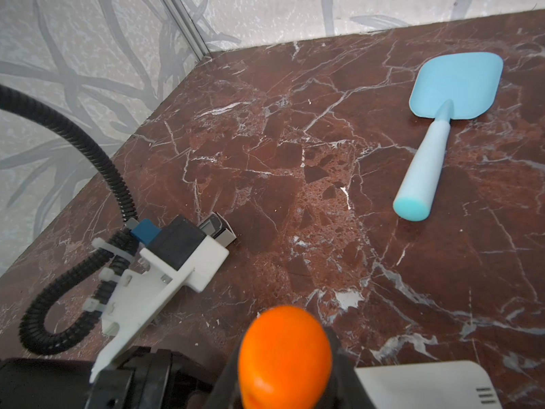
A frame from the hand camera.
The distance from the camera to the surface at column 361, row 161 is 9 inches.
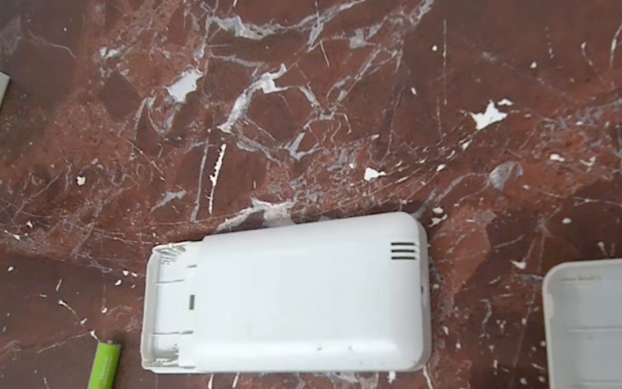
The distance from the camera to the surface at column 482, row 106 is 8 inches.
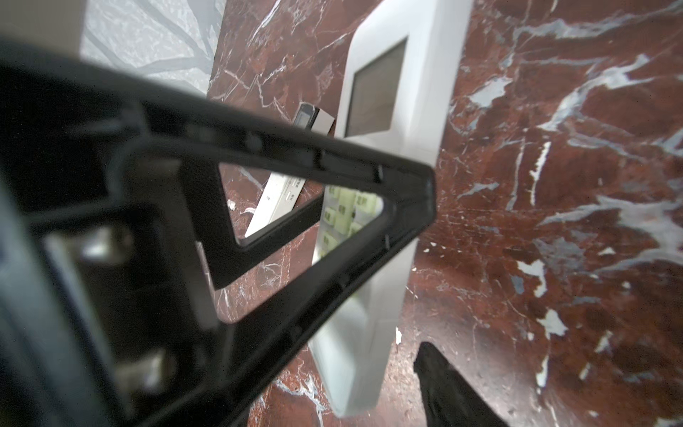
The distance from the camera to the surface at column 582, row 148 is 5 inches.
